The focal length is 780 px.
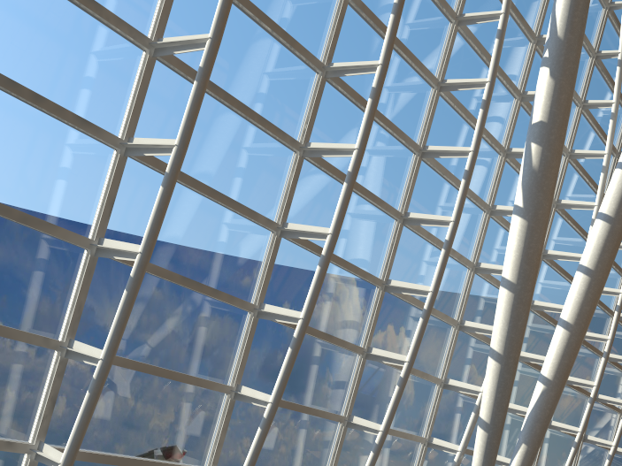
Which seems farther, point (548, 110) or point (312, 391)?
point (548, 110)

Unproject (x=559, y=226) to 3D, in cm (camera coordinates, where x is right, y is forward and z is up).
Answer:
(545, 1766, 10)

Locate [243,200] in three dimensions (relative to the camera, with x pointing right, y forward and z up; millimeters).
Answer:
(-852, 10003, 405)

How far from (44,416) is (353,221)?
5.63 meters

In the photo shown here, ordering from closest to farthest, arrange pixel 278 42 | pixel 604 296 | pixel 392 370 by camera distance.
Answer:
pixel 278 42
pixel 392 370
pixel 604 296

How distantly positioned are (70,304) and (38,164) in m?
1.46

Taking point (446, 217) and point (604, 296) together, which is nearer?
point (446, 217)

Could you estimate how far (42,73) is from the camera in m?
7.74

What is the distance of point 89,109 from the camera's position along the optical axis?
8.18 m

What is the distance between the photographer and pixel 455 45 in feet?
44.4

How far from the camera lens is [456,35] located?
13.4 meters

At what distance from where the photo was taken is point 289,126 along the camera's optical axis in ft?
34.7

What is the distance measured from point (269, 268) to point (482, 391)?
5.44 m

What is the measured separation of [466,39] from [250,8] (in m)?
5.24

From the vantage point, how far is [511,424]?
17.0m

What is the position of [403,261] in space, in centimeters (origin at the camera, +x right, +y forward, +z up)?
(152, 1298, -47)

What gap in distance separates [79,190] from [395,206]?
587cm

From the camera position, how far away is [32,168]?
770 cm

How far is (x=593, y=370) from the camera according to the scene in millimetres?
20438

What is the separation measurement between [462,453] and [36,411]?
323 inches

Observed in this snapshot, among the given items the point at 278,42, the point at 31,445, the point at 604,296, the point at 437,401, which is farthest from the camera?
the point at 604,296

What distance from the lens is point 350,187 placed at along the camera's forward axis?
9.97 meters

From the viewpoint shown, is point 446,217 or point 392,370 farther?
point 392,370
